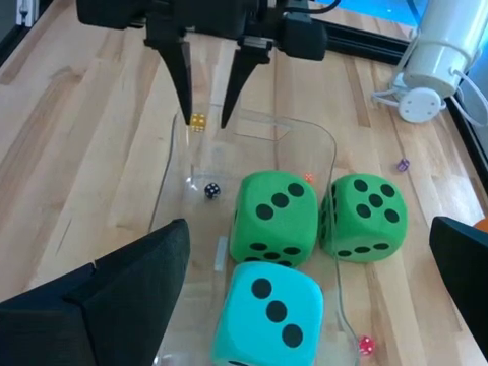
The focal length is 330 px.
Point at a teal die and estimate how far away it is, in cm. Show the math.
Position in the image: (272, 311)
Edges: (223, 310), (320, 327)
Size in the image = √((320 - 223)² + (327 - 310)²) = 98 px
Actual size ≈ 7.8 cm
Distance = focal length · actual size / size in the image = 330 · 7.8 / 98 = 26.3 cm
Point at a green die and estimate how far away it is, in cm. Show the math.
Position in the image: (277, 209)
Edges: (235, 214), (317, 221)
Size in the image = √((317 - 235)² + (221 - 214)²) = 82 px
Actual size ≈ 7.8 cm
Distance = focal length · actual size / size in the image = 330 · 7.8 / 82 = 31.4 cm
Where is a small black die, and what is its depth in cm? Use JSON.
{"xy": [211, 189], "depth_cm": 38.9}
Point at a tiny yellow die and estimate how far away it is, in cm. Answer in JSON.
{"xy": [198, 120], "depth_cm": 29.7}
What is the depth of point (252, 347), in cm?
24.3
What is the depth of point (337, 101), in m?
0.573
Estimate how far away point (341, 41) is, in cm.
65.6
